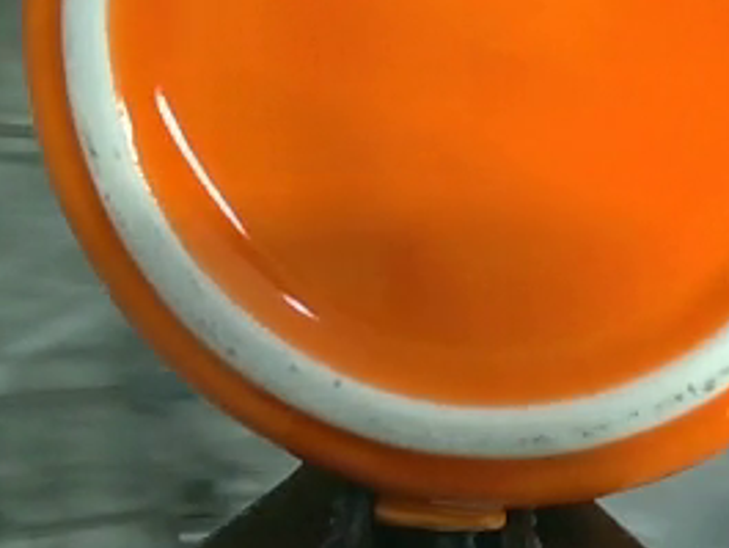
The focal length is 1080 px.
Between point (20, 348) and point (262, 309), the object deeper in the scene is point (20, 348).
From point (598, 461) to point (570, 218) it is 2 cm.
Seen from the camera, point (103, 122) lies at a depth of 10 cm.
